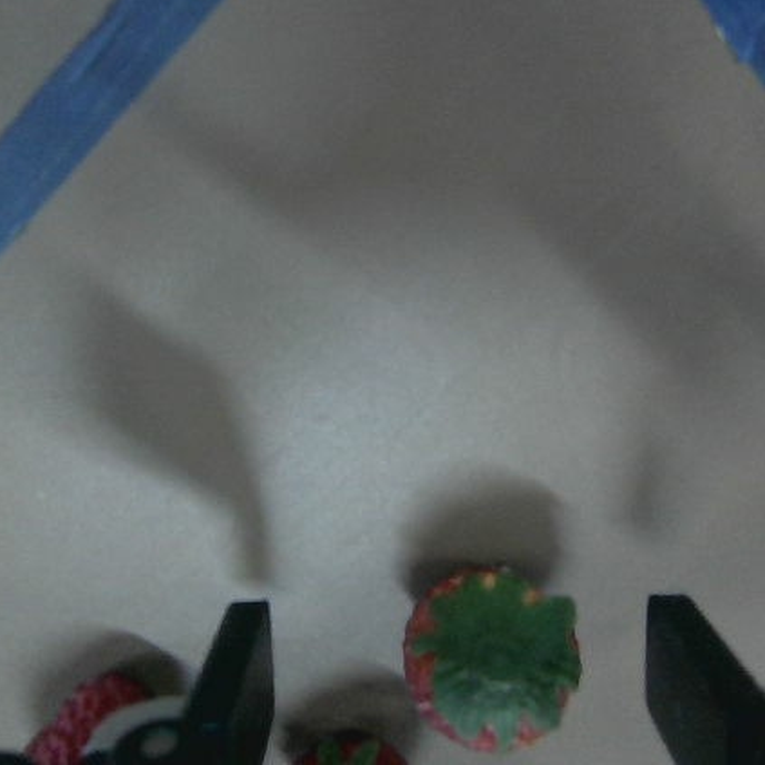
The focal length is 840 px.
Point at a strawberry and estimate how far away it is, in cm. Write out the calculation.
Pixel: (492, 666)
Edge pixels: (409, 621), (569, 696)
Size in pixels = √((569 − 409)² + (696 − 621)²) = 177 px
Physical size ≈ 3.0 cm
Depth = focal length × physical size ÷ size in pixels = 840 × 3.0 ÷ 177 = 14.2 cm
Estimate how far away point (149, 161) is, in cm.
11.8
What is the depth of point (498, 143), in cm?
12.2
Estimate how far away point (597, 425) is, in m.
0.15
